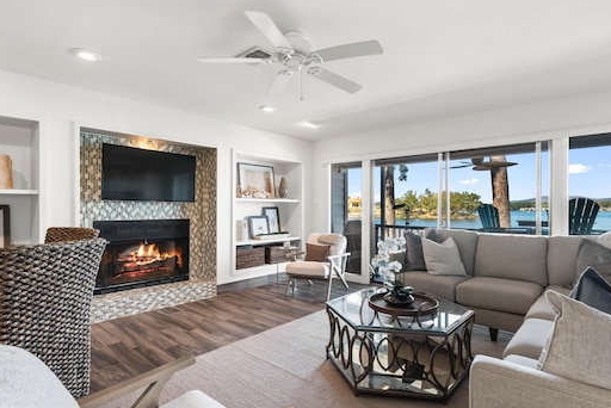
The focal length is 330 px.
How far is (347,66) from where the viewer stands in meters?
3.01

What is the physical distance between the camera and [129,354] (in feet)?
9.53

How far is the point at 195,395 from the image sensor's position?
1.39 metres

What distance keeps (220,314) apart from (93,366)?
1.40 meters

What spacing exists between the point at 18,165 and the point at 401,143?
462 centimetres

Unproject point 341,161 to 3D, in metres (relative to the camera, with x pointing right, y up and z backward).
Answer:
(0.66, 0.73, -5.81)

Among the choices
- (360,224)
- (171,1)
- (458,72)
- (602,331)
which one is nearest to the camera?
(602,331)

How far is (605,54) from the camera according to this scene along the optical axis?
2580mm

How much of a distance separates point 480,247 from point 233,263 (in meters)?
3.32

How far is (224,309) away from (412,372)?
252 centimetres

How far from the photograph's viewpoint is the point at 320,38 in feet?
8.22

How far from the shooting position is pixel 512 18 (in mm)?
2170

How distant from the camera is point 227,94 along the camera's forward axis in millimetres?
3826

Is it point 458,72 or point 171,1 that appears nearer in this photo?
point 171,1

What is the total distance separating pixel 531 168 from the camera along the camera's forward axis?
12.8ft

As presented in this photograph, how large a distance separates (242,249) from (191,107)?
2.17m

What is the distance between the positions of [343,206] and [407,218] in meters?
1.22

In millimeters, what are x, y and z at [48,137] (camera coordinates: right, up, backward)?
(-2518, 646, -3538)

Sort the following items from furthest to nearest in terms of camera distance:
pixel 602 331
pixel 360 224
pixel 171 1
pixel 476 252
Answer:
pixel 360 224
pixel 476 252
pixel 171 1
pixel 602 331

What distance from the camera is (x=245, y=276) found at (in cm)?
517

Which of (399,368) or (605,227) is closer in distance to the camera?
(399,368)

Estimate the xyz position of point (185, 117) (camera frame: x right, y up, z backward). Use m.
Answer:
(-1.54, 1.12, -4.53)
